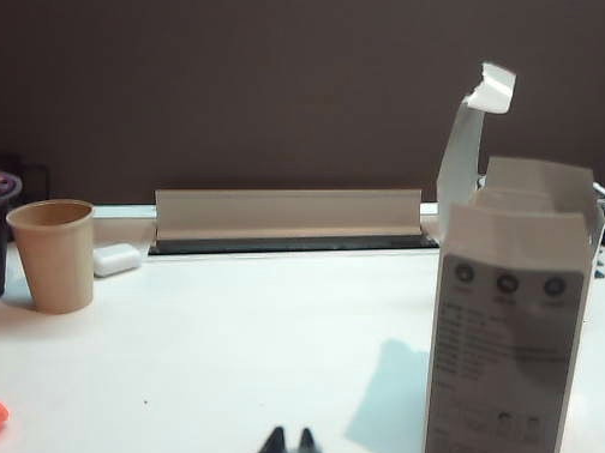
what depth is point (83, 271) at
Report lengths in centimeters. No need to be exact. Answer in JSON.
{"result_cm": 54}

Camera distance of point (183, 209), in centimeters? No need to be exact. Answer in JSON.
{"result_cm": 75}

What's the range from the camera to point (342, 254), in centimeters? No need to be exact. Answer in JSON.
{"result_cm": 69}

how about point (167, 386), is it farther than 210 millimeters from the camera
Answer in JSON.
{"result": true}

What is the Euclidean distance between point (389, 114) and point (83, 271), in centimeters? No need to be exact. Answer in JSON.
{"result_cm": 45}

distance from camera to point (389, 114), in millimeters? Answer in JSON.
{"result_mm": 773}

